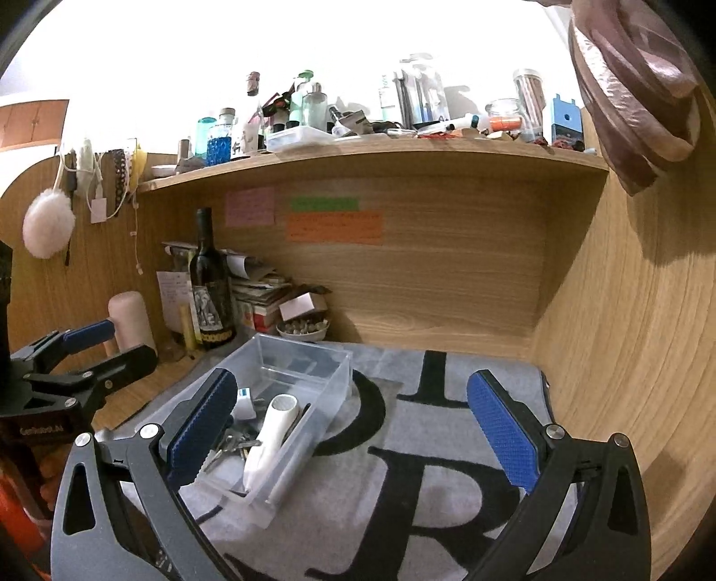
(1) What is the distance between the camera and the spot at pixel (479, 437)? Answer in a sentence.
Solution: The distance from the camera to the spot at pixel (479, 437) is 11.7 inches.
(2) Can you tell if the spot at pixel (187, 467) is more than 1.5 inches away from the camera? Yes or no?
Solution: Yes.
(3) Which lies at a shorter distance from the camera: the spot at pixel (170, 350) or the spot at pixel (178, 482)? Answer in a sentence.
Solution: In the comparison between the spot at pixel (170, 350) and the spot at pixel (178, 482), the closer to the camera is the spot at pixel (178, 482).
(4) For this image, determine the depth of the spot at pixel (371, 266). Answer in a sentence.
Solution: The spot at pixel (371, 266) appears at a camera distance of 21.2 inches.
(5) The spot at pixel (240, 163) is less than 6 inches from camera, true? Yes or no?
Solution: No.
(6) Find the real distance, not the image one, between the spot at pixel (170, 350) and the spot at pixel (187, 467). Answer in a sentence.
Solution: The segment joining the spot at pixel (170, 350) and the spot at pixel (187, 467) has a length of 22.9 inches.
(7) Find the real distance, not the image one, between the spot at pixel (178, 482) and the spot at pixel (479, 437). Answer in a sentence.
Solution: The real-world distance between the spot at pixel (178, 482) and the spot at pixel (479, 437) is approximately 13.8 inches.
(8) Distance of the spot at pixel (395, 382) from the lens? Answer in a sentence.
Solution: The depth of the spot at pixel (395, 382) is 16.8 inches.
